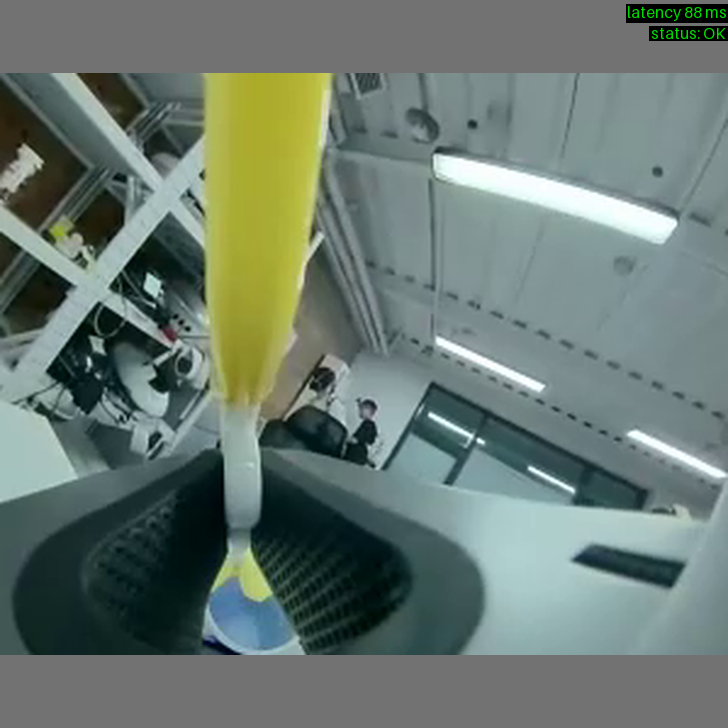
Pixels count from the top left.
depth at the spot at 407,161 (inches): 87.2
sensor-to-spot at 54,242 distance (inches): 36.6
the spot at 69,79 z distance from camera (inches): 22.5
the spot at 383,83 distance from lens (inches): 66.4
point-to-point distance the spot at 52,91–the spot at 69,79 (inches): 11.0
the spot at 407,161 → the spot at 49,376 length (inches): 91.9
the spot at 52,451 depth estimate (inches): 20.5
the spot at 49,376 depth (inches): 43.2
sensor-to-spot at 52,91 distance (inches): 27.0
